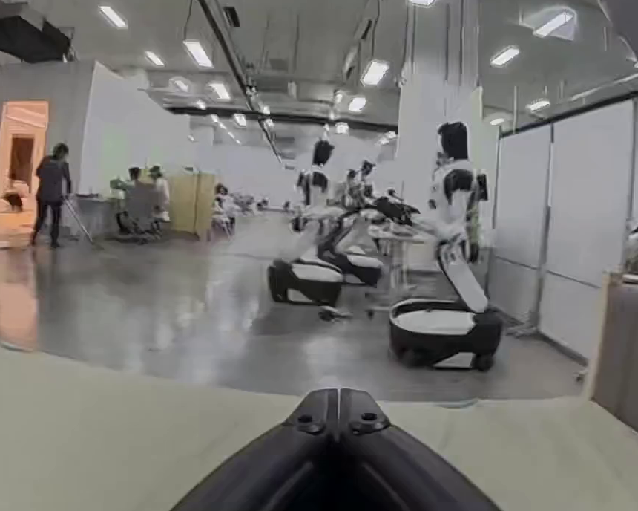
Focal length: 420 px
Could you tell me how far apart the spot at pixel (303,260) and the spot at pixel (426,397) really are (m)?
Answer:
Taking depth into account, the spot at pixel (303,260) and the spot at pixel (426,397) are 2.239 meters apart.
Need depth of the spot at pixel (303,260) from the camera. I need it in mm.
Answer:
From the lens, the spot at pixel (303,260) is about 4126 millimeters away.
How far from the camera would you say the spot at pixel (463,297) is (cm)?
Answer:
The camera sees the spot at pixel (463,297) at a depth of 259.0 centimeters.
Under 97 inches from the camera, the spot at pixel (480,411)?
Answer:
Yes.
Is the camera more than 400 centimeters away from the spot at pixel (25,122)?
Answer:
Yes.
